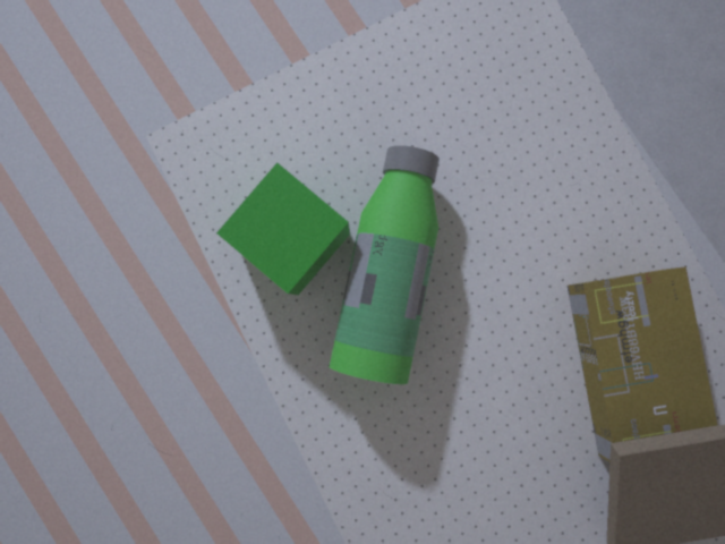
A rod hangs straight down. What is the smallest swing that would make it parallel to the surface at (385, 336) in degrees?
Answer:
about 79 deg
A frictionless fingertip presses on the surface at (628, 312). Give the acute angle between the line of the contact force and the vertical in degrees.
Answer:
about 0 deg
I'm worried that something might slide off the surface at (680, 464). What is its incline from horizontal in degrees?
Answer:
about 27 deg
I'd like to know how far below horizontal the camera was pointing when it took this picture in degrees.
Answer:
about 87 deg
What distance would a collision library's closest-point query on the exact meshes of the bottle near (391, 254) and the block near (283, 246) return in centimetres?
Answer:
about 0.4 centimeters
